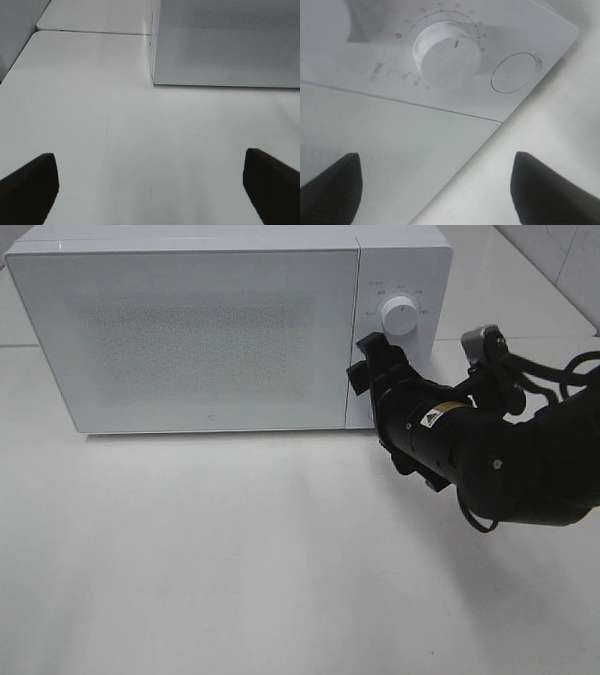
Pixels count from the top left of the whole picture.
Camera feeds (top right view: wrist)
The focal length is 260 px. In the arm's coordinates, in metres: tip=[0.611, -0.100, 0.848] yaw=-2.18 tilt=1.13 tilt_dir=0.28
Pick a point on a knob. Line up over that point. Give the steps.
Knob: at (442, 54)
Going straight down, the gripper lands at: (578, 170)
Offset right in the picture ≈ -0.001 m
Offset up in the picture ≈ 0.060 m
Picture right, in the arm's axes = (cos(yaw), sin(yaw)) = (cos(-2.18), sin(-2.18)) = (-0.572, -0.820)
Picture up, in the arm's axes = (-sin(yaw), cos(yaw)) = (0.820, -0.572)
Move = offset right × picture right + offset up × picture up = -0.001 × (-0.572, -0.820) + 0.060 × (0.820, -0.572) = (0.050, -0.033) m
New position = tip + move = (0.611, -0.100) + (0.050, -0.033) = (0.661, -0.133) m
Length of the move = √(0.050² + (-0.033)²) = 0.060 m
Lined up before moving (within 0.02 m)? 0.060 ≥ 0.02, so no
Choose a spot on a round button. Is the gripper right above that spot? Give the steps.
Round button: at (513, 73)
Going straight down, the gripper lands at: (578, 170)
Offset right in the picture ≈ -0.012 m
Offset up in the picture ≈ 0.068 m
Picture right, in the arm's axes = (cos(yaw), sin(yaw)) = (cos(-2.18), sin(-2.18)) = (-0.572, -0.820)
Picture up, in the arm's axes = (-sin(yaw), cos(yaw)) = (0.820, -0.572)
Move = offset right × picture right + offset up × picture up = -0.012 × (-0.572, -0.820) + 0.068 × (0.820, -0.572) = (0.063, -0.029) m
New position = tip + move = (0.611, -0.100) + (0.063, -0.029) = (0.674, -0.129) m
Length of the move = √(0.063² + (-0.029)²) = 0.069 m
Lined up (within 0.02 m)? 0.069 ≥ 0.02, so no
